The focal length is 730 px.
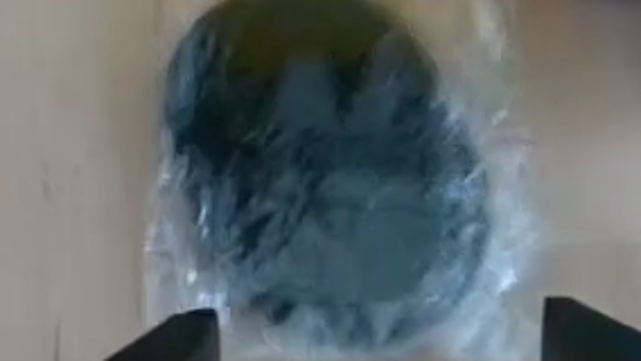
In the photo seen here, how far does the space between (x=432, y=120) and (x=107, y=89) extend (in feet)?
0.263

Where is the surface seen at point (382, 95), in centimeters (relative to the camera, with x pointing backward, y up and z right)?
(-18.0, 2.1, 1.5)

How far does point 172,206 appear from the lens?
0.172 m

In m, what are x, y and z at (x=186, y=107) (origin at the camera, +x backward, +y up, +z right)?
(-0.172, 0.017, -0.032)

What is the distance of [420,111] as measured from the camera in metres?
0.181

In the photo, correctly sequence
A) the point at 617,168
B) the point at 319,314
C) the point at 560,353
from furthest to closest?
the point at 617,168 → the point at 319,314 → the point at 560,353

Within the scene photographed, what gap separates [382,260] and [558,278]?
53 mm

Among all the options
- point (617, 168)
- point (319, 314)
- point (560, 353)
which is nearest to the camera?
point (560, 353)

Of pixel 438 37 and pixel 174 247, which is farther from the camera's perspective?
pixel 438 37

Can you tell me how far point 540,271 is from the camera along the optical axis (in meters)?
0.189

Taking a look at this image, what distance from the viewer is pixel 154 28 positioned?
0.187 m

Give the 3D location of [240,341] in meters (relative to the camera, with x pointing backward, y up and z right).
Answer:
(-0.164, -0.036, -0.018)

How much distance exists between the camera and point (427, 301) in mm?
170

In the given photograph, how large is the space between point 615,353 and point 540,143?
0.405 feet

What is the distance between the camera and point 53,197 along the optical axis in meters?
0.166

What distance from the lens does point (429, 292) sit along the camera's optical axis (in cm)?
17.0

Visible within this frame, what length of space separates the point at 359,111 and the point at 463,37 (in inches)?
1.98

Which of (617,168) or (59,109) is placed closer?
(59,109)

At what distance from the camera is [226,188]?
165 mm

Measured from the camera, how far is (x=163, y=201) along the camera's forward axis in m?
0.172

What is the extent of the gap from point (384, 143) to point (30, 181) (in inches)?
3.25

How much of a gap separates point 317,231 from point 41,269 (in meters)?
0.062
